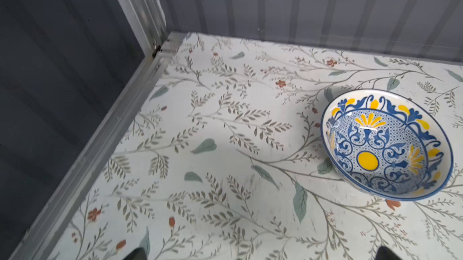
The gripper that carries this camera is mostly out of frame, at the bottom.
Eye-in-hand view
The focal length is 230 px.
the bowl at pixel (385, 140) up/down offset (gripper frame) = 4.6 centimetres down
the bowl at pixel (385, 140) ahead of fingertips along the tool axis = 17.5 centimetres
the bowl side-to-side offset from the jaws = 15.1 centimetres right
